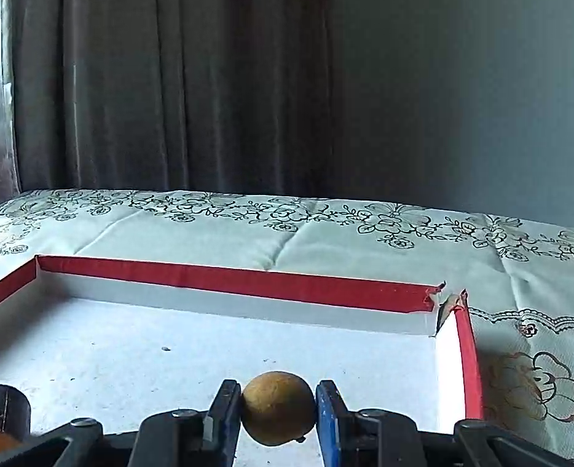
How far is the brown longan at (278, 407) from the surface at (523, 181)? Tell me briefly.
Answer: Approximately 1039 mm.
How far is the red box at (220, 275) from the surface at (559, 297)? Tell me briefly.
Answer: Approximately 281 mm.
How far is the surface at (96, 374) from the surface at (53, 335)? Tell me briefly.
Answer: Approximately 62 mm.
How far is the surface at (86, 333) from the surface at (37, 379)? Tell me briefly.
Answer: Approximately 54 mm.
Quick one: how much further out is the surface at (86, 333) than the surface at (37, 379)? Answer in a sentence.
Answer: I'd say 48 mm.
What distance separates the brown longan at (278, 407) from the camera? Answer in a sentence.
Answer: I'd estimate 118 mm.
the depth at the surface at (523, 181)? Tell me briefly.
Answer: Looks like 978 mm.
